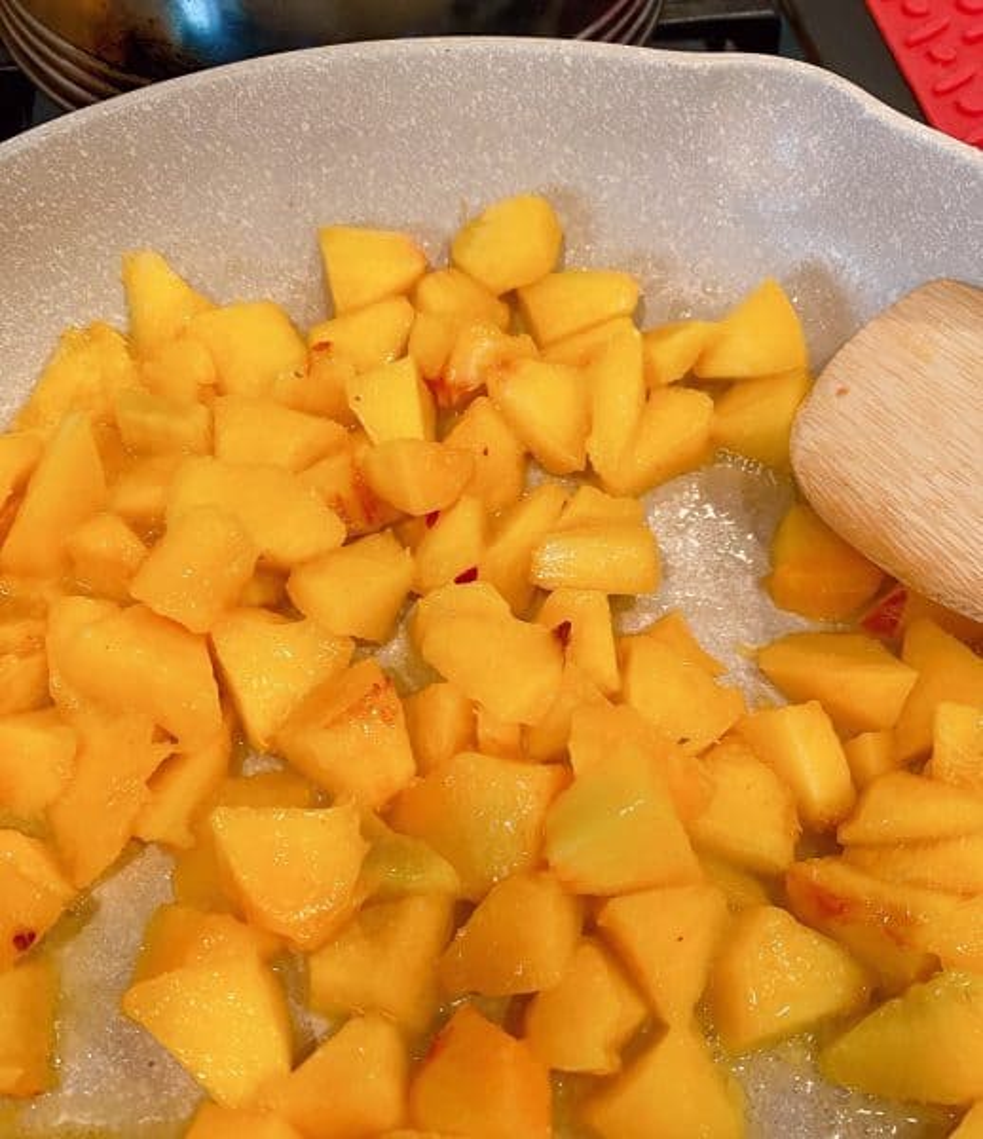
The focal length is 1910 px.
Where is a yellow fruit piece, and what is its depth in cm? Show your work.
Position in the image: (260, 507)
Opposite edges: (177, 473), (342, 541)
Span in pixels = √((342 - 177)² + (541 - 473)²) = 178 px
True span ≈ 3.0 cm
Depth = focal length × true span / span in pixels = 1910 × 3.0 / 178 = 32.2 cm
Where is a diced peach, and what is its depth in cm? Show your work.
Position in the image: (481, 815)
Opposite edges: (391, 822), (547, 809)
Span in pixels = √((547 - 391)² + (822 - 809)²) = 157 px
True span ≈ 2.5 cm
Depth = focal length × true span / span in pixels = 1910 × 2.5 / 157 = 30.4 cm
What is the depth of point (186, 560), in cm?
31.2
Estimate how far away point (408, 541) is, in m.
0.338
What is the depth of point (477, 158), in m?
0.356
